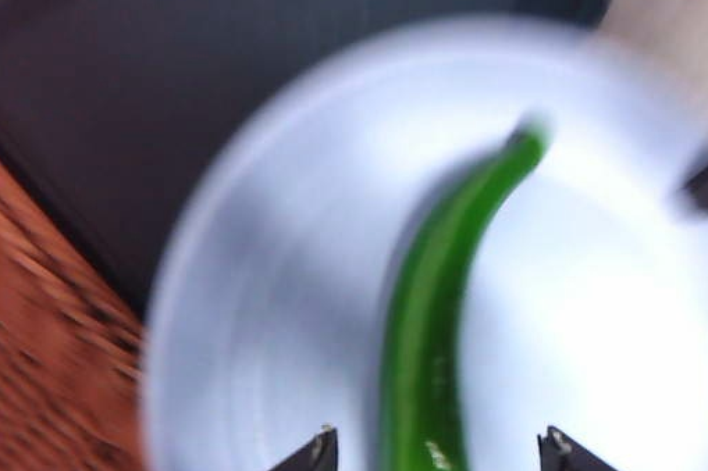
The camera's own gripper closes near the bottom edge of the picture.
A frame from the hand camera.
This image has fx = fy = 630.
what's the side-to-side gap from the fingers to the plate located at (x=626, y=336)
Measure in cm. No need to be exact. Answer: Roughly 8 centimetres to the right for the plate located at (x=626, y=336).
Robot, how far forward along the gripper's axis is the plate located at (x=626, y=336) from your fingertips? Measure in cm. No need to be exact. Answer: The plate located at (x=626, y=336) is 13 centimetres ahead.
